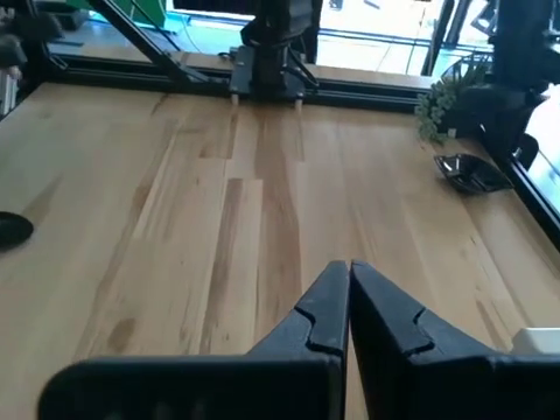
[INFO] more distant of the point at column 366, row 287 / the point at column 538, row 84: point at column 538, row 84
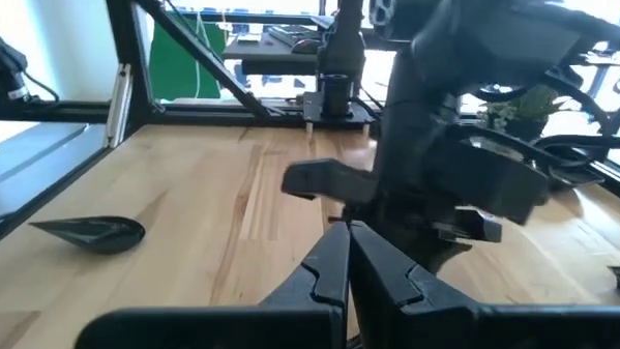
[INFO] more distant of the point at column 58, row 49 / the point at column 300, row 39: point at column 58, row 49
